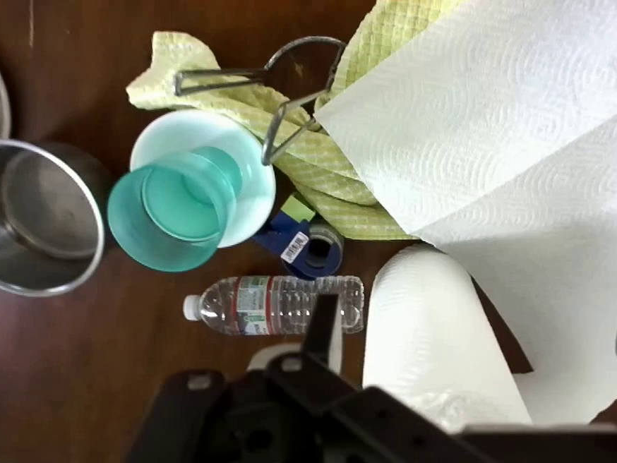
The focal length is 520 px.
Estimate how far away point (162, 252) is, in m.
0.440
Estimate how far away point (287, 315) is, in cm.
56.9
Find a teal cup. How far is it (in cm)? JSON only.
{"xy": [171, 205], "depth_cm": 44.1}
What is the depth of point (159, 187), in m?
0.436
